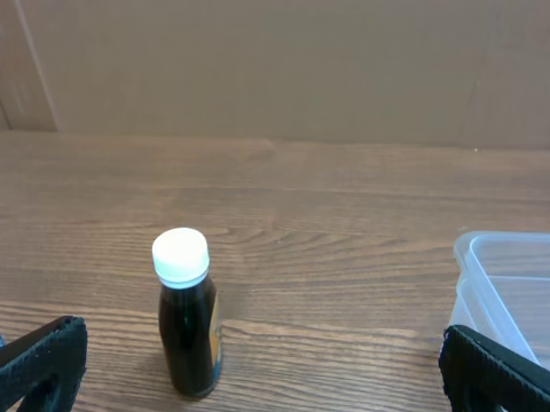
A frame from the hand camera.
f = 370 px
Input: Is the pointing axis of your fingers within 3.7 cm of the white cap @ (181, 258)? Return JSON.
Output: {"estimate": false}
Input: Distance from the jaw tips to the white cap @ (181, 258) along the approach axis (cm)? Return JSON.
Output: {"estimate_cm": 9.2}
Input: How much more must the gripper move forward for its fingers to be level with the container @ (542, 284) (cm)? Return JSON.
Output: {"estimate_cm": 12.1}
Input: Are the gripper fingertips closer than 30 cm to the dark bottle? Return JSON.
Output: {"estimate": true}
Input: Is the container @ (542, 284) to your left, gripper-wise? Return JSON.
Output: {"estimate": false}
